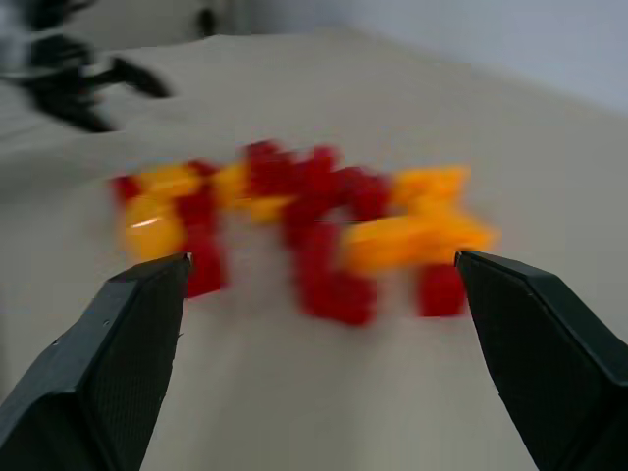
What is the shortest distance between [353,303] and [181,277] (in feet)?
0.523

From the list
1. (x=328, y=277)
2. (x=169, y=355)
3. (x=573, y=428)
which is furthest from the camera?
(x=328, y=277)

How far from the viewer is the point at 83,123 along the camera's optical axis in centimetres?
34.5

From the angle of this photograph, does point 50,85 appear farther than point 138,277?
Yes

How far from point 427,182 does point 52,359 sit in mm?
290

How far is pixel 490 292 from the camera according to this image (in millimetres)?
86

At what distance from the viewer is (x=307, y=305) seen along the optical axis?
256 millimetres

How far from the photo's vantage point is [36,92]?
0.323 meters

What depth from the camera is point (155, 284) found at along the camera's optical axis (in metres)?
0.079

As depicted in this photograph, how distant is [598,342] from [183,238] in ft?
0.810

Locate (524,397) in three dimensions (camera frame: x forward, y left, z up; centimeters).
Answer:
(7.4, -4.1, -3.1)

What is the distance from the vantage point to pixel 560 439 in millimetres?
65

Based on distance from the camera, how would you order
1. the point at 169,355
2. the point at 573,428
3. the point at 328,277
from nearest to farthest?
the point at 573,428 → the point at 169,355 → the point at 328,277

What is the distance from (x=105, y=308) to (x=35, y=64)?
350 mm

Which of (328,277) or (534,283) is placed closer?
(534,283)

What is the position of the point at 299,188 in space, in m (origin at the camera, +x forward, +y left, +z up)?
(0.312, 0.007, 0.037)

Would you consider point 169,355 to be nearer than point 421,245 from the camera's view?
Yes

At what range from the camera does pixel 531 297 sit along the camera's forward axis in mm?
71

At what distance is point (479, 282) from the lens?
0.092m

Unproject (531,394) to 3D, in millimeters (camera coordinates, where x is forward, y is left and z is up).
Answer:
(72, -42, -30)

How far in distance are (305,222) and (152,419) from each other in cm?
23.5

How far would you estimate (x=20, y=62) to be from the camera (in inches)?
12.26

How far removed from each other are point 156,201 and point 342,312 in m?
0.159
